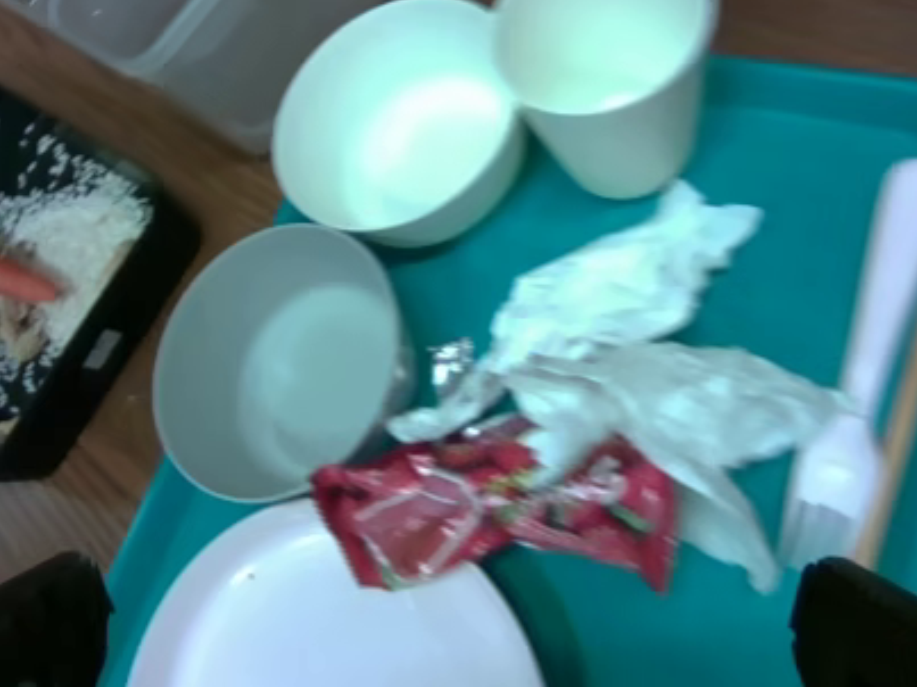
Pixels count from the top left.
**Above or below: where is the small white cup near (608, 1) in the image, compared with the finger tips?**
above

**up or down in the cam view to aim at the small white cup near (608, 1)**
up

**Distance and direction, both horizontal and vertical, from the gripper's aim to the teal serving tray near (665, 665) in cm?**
7.6 to the right; 14.6 down

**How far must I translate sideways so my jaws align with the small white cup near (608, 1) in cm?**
5.7 to the right

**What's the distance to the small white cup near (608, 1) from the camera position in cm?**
27.0

